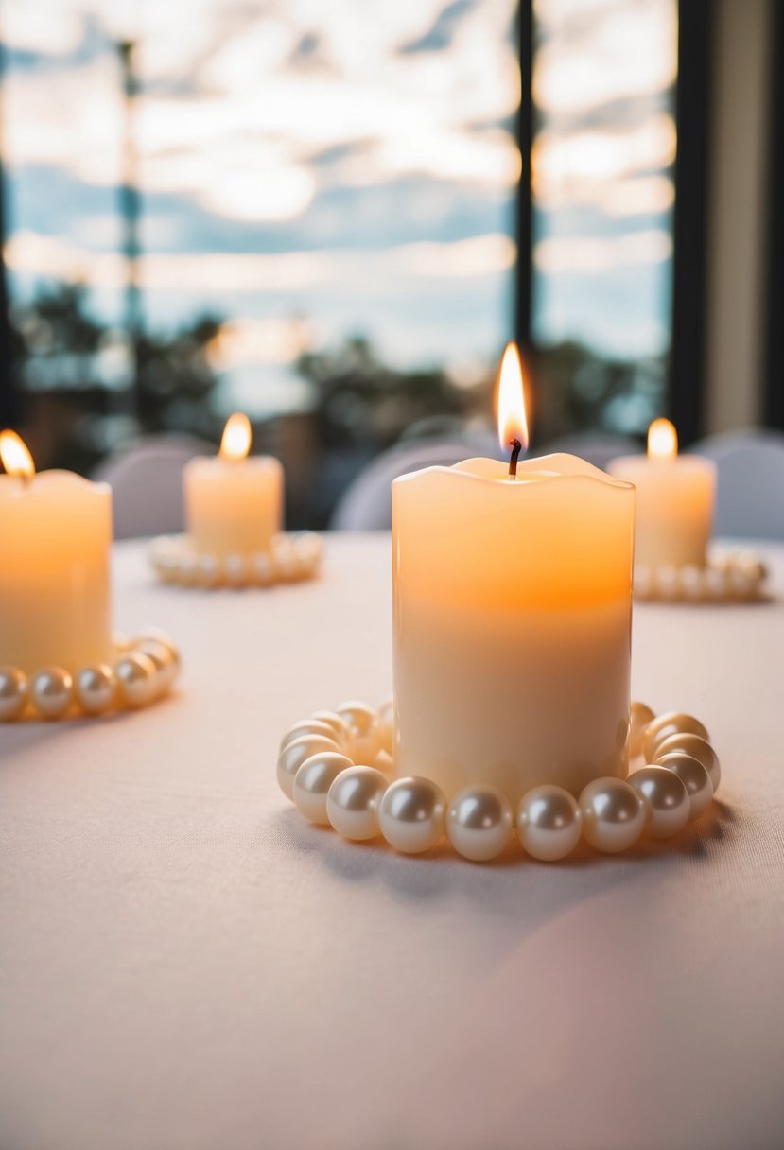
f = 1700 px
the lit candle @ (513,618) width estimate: 0.065 m
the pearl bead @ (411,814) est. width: 0.020 m
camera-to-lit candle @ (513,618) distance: 0.469 m
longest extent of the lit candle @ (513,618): 0.126 m
